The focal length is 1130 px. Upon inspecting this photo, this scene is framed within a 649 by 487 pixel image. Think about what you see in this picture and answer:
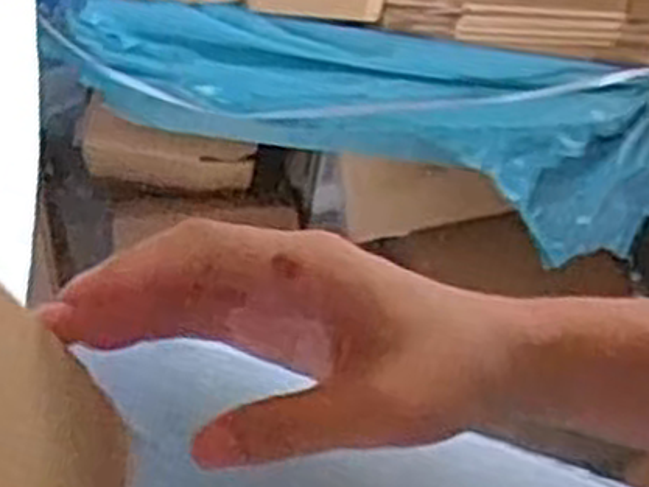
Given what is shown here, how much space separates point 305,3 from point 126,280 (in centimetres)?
51.1

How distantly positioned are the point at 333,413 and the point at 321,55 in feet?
1.692

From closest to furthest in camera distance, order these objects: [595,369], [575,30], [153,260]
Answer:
[153,260]
[595,369]
[575,30]

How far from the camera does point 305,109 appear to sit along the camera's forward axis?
0.857 metres

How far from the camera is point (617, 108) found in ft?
2.807

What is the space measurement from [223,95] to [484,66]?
0.193 metres

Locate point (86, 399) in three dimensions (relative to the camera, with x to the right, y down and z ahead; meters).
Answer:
(-0.074, 0.048, 0.350)

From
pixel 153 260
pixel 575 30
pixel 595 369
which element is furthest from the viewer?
pixel 575 30

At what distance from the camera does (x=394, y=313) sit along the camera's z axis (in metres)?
0.358

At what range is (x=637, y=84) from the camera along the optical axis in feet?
2.770

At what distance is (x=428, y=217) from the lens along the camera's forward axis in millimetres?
1052

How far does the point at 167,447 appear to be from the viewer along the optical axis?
571mm

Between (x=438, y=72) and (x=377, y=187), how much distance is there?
0.704 ft

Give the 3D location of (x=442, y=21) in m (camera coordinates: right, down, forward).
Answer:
(0.081, -0.156, 0.809)

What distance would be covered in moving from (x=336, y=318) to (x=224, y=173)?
2.320 ft

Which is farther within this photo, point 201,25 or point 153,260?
point 201,25

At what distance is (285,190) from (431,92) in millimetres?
290

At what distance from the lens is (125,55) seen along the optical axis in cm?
85.6

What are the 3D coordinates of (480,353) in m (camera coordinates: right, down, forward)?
(0.046, 0.033, 0.368)

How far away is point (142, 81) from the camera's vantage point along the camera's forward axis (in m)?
0.869

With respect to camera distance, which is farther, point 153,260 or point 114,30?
point 114,30

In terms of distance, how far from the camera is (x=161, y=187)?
1090 mm

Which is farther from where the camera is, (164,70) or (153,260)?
(164,70)
